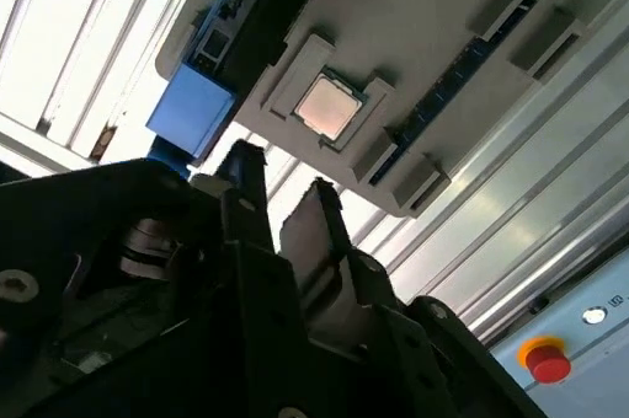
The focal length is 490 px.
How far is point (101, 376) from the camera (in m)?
0.07
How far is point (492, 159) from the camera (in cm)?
34.2
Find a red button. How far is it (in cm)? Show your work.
Location: (548, 364)
Endpoints: (538, 347), (559, 382)
Apparent size = √((559 - 538)² + (382 - 347)²) = 41 px
Physical size ≈ 3.1 cm
Distance from the camera = focal length × physical size / apparent size = 490 × 3.1 / 41 = 37.0 cm
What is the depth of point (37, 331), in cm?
6.7
